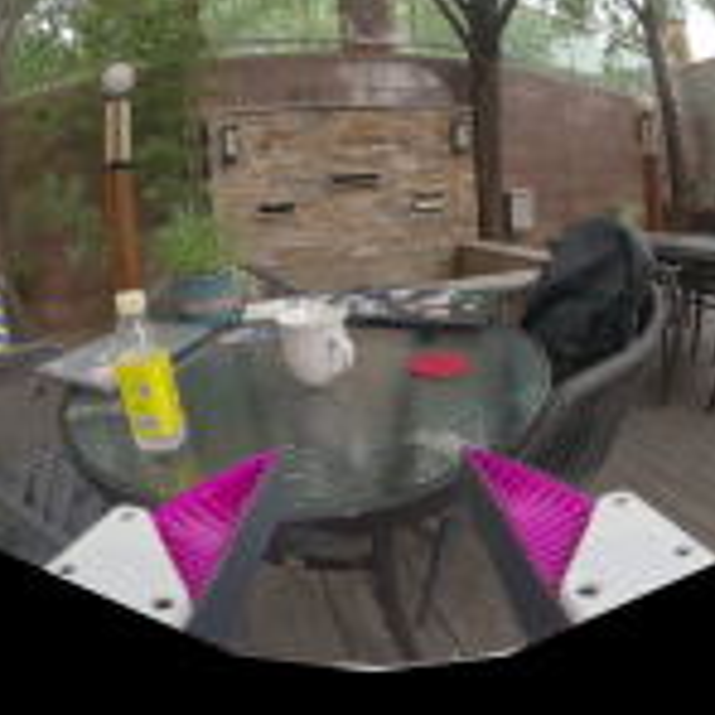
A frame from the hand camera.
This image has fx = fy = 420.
**Locate a brick wall with one point.**
x=340, y=161

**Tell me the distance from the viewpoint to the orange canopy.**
I can't spot any orange canopy.

**Can the camera see the small white cup right now?**
Yes

